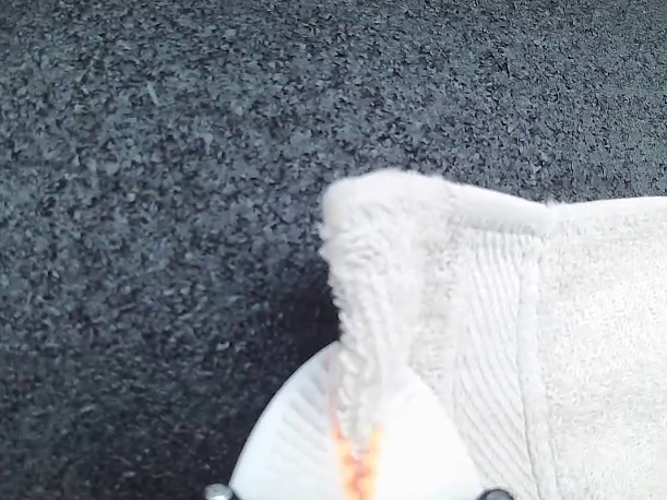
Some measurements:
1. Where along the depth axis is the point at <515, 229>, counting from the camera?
5.2 inches.
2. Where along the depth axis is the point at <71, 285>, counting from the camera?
4.2 inches.
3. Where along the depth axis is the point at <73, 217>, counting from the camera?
4.3 inches.
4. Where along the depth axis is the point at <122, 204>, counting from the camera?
4.4 inches.
